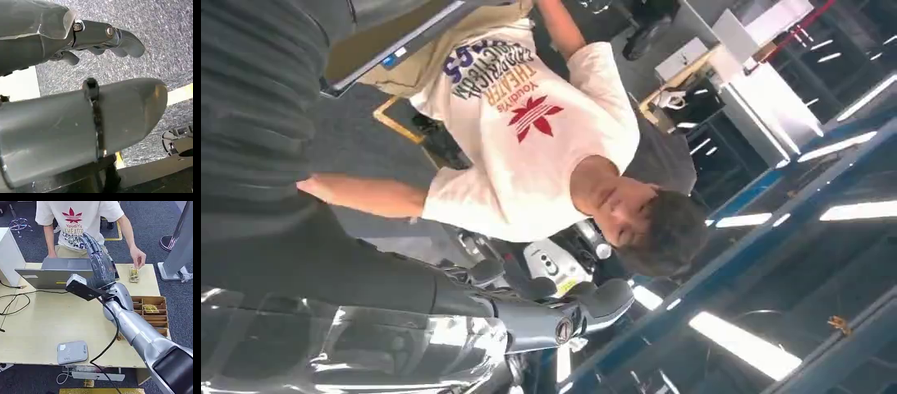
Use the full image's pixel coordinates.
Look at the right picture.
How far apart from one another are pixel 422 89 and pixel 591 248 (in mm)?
1424

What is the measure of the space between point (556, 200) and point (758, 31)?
5134mm

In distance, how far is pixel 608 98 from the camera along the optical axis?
78.8 centimetres

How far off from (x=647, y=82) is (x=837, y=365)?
2.02m

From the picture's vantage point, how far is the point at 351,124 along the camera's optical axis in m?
2.02

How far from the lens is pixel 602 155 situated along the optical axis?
73.1 centimetres

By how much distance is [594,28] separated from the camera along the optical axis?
2344 millimetres

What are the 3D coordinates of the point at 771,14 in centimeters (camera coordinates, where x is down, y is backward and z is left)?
(-237.3, -451.6, -285.4)

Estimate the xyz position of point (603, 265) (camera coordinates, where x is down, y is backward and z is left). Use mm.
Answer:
(394, -2129, -323)

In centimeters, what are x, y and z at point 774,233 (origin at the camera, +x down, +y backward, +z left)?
(37.1, -377.4, -240.4)

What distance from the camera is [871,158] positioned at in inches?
146.49

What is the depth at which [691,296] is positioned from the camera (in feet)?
12.84

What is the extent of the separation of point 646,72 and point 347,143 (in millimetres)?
2026

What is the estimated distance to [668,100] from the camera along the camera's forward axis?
2.57 m

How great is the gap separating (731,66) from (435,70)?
101.82 inches

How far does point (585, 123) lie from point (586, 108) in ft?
0.13

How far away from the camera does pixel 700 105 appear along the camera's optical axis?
284.0 cm

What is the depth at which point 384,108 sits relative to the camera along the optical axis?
206.5 cm
